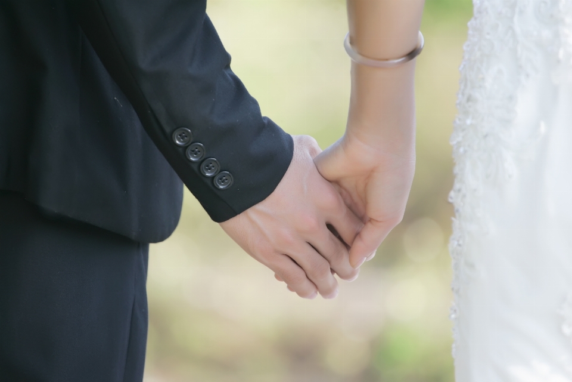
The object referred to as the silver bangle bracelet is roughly 6.1 centimeters long.
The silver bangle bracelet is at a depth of 69.5 centimeters.
